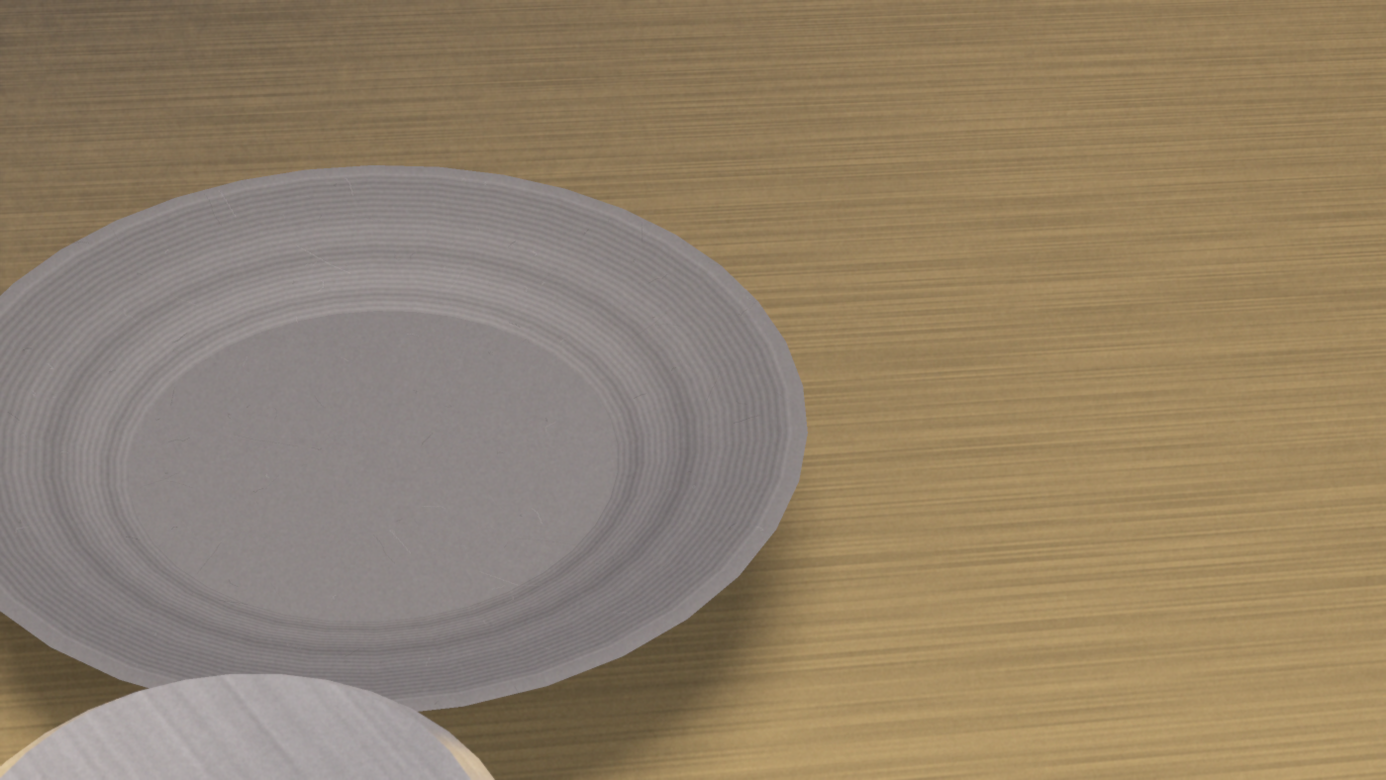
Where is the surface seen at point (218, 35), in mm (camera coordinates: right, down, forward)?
(-130, -97, 630)

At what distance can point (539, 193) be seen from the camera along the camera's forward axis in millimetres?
542

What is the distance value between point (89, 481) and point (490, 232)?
4.56 inches

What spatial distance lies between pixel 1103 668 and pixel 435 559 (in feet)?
0.44

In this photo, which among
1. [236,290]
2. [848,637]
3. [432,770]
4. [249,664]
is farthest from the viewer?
[236,290]

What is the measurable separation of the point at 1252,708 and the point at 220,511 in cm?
21.0

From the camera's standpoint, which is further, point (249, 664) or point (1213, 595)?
point (1213, 595)

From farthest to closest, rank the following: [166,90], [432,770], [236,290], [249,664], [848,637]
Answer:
[166,90]
[236,290]
[848,637]
[249,664]
[432,770]

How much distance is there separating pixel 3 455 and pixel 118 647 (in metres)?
0.07

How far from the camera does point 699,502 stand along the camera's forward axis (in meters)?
0.47

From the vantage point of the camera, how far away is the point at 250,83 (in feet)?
2.00

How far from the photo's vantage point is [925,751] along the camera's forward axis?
0.43 meters

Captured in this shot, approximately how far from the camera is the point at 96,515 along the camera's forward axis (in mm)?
462

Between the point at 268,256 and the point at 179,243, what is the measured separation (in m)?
0.02

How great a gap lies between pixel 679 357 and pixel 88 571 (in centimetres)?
13.6

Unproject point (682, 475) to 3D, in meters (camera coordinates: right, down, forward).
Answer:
(-0.002, 0.018, 0.475)

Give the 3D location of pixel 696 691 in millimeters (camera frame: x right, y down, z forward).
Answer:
(1, 58, 441)

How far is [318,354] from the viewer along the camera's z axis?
20.18 inches

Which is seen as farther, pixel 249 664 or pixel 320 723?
pixel 249 664

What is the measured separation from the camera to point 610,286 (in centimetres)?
52.4

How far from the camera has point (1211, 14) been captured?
66.6 cm

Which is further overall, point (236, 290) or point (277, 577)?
point (236, 290)

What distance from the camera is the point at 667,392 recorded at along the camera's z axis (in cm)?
49.8
